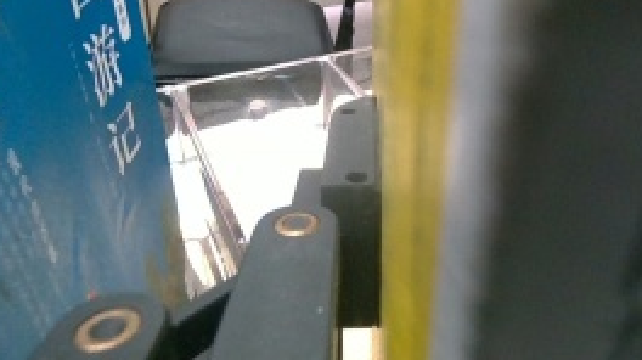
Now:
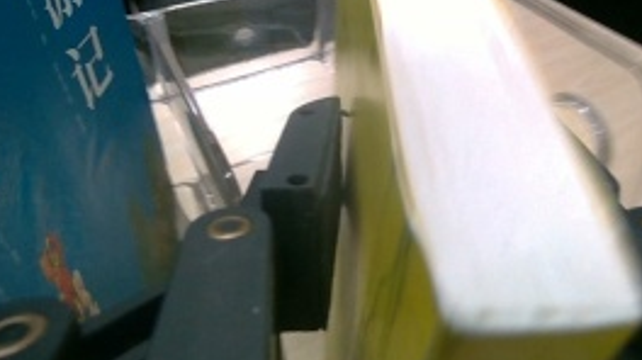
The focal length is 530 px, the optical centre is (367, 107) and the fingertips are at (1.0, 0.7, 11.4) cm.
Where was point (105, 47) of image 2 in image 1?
[137, 119]
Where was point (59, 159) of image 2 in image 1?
[98, 223]
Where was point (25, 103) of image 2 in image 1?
[77, 177]
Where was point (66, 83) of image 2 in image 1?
[105, 154]
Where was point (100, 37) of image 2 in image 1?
[134, 111]
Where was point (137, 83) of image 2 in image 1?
[160, 149]
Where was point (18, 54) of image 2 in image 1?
[72, 133]
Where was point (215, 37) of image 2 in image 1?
[231, 107]
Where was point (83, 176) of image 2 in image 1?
[114, 236]
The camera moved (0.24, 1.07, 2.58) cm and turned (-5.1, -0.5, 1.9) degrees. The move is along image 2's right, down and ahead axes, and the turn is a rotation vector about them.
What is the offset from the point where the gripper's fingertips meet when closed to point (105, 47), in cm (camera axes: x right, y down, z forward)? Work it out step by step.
In image 1: (137, 119)
Lens distortion: small
With the camera's turn undone = (137, 119) rotated by (5.1, 0.5, -1.9) degrees = (142, 79)
Shift in x = 142 - 105 = 37 px
Pixels from centre = 142 - 367 = -225 px
Depth = (focal length · move right - pixels from centre · move ahead) / shift = (530 · 0.24 - (-225) · 2.58) / 37 = (127.2 - (-580.5)) / 37 = 707.7 / 37 = 19.1 cm
Right of the camera = (x - centre x) · depth / focal length = (105 - 367) · 19.1 / 530 = -9.4 cm
Down from the camera = (y - centre y) · depth / focal length = (47 - 107) · 19.1 / 530 = -2.2 cm
Offset = (right, down, depth) - fingertips = (-9.4, -2.2, 19.1) - (1.0, 0.7, 11.4) = (-10.4, -2.9, 7.7) cm
Between the fingers? no
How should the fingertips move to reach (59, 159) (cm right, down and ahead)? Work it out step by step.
In image 1: (98, 223)
Lens distortion: small
With the camera's turn undone = (98, 223) rotated by (5.1, 0.5, -1.9) degrees = (111, 183)
Shift in x = 111 - 59 = 52 px
Pixels from centre = 111 - 367 = -256 px
Depth = (focal length · move right - pixels from centre · move ahead) / shift = (530 · 0.24 - (-256) · 2.58) / 52 = (127.2 - (-660.48)) / 52 = 787.68 / 52 = 15.1 cm
Right of the camera = (x - centre x) · depth / focal length = (59 - 367) · 15.1 / 530 = -8.8 cm
Down from the camera = (y - centre y) · depth / focal length = (159 - 107) · 15.1 / 530 = 1.5 cm
Offset = (right, down, depth) - fingertips = (-8.8, 1.5, 15.1) - (1.0, 0.7, 11.4) = (-9.8, 0.8, 3.7) cm
Between the fingers? no
